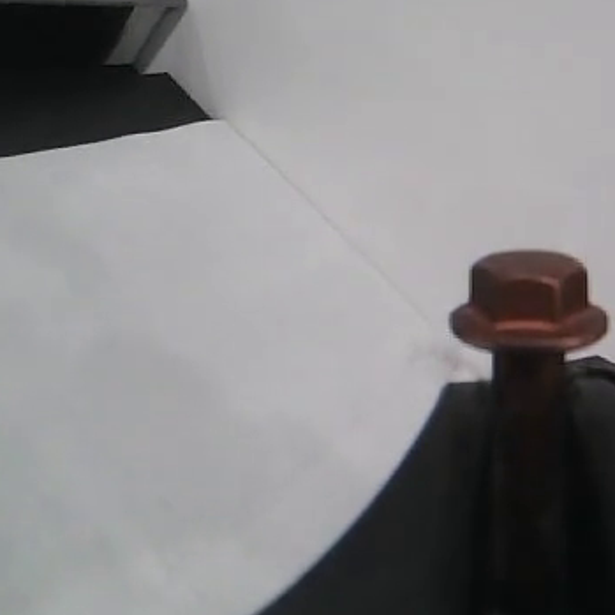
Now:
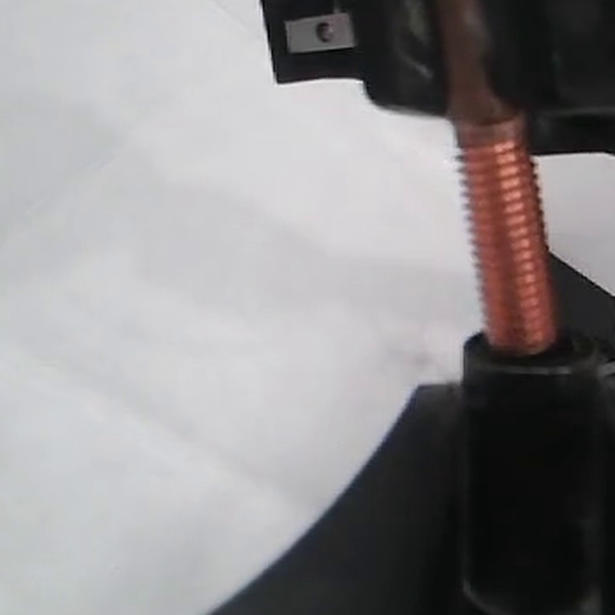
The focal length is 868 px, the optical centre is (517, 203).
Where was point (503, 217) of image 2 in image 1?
moved
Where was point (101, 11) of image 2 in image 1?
[340, 319]
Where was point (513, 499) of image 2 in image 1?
moved
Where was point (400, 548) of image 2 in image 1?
on the gripper
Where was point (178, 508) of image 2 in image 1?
out of view
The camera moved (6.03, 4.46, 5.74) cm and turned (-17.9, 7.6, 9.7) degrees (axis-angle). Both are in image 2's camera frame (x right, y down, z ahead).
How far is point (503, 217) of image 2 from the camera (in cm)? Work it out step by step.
Match in image 1: it moved, so can't triangulate
Estimated depth ≈ 9.9 cm
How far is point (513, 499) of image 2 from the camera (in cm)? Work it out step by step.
Match in image 1: it moved, so can't triangulate
Estimated depth ≈ 10.1 cm
